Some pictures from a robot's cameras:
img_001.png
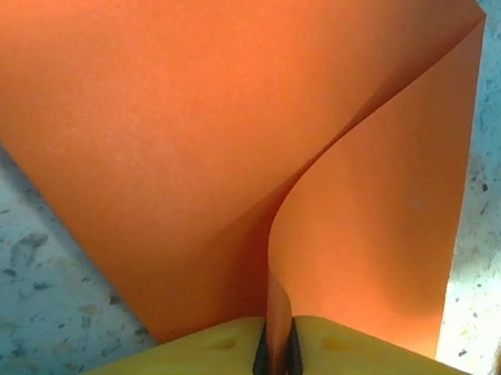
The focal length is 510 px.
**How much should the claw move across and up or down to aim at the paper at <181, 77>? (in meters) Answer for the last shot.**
Left by 0.016 m, then up by 0.046 m

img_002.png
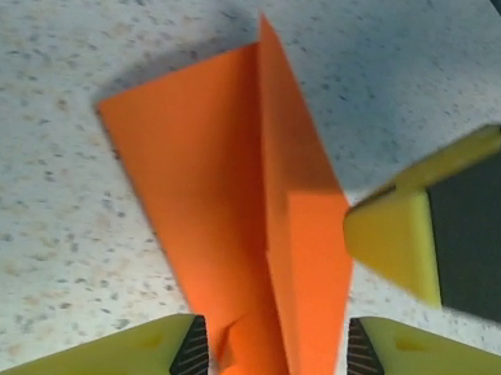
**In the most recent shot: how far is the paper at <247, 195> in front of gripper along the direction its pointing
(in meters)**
0.111 m

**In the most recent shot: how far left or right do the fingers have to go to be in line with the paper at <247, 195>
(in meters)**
Left by 0.013 m

